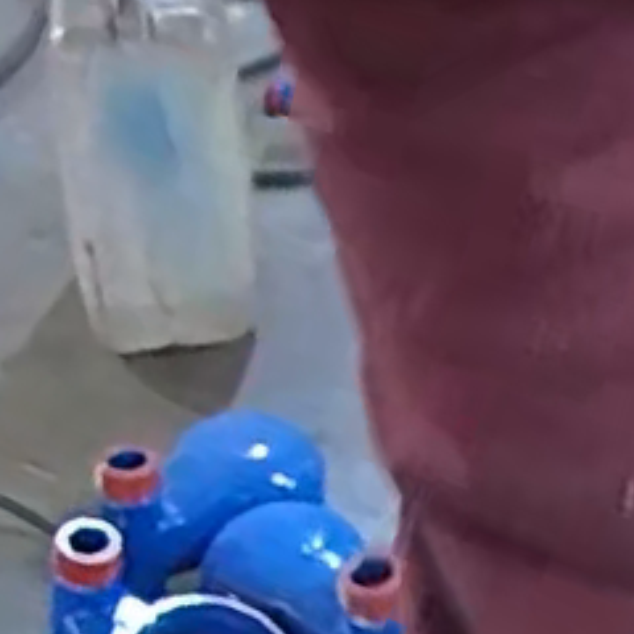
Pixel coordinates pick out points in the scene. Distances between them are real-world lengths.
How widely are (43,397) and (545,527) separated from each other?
2.233 feet

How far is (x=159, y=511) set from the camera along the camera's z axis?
75.0 cm

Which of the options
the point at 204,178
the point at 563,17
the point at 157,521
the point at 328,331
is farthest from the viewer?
the point at 328,331

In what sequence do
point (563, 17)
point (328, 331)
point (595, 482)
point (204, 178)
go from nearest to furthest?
1. point (563, 17)
2. point (595, 482)
3. point (204, 178)
4. point (328, 331)

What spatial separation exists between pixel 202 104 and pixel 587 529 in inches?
25.33

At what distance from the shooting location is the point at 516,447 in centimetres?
28.6

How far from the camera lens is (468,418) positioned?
28.6 cm

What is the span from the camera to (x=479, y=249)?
0.875ft

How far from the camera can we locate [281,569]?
0.751 m

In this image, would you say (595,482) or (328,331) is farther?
(328,331)

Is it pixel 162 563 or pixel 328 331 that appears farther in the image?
pixel 328 331

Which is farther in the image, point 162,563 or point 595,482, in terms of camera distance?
point 162,563

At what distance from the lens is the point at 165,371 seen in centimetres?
97.3

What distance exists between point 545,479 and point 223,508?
50.1 centimetres

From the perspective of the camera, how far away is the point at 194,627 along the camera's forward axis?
2.261ft

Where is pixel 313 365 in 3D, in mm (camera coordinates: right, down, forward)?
(-3, 32, 1020)

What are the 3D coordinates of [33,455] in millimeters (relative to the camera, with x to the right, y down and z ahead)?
(-172, 84, 913)

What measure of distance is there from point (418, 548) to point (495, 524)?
0.148 ft

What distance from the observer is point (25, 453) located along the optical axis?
0.910m

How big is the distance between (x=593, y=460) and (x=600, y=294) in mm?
33

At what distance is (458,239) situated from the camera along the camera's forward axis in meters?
0.268

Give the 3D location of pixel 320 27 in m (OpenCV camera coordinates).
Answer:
(0.001, -0.051, 0.262)
